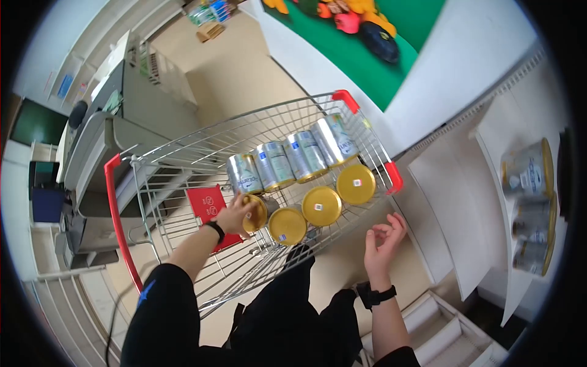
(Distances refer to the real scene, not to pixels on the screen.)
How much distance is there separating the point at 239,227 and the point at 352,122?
19.74 inches

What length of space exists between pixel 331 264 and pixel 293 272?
1.511ft

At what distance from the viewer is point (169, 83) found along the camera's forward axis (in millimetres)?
1104

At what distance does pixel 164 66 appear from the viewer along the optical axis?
3.680 ft

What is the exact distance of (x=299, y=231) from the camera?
0.572 meters

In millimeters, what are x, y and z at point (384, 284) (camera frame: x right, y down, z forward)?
(206, 232, 303)

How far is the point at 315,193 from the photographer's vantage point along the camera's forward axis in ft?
1.868

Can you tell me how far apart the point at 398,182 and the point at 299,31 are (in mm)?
746

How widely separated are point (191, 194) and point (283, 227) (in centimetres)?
31.9

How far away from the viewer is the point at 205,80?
154.7 cm

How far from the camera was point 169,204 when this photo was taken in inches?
44.27

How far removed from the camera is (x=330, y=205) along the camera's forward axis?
563mm

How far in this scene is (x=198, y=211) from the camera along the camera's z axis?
54.7 centimetres

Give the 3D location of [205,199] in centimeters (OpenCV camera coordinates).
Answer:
(-27.4, 8.7, 59.5)

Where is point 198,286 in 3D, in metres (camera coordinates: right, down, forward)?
(-0.249, 0.322, 0.422)

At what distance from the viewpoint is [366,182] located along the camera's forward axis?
21.54 inches
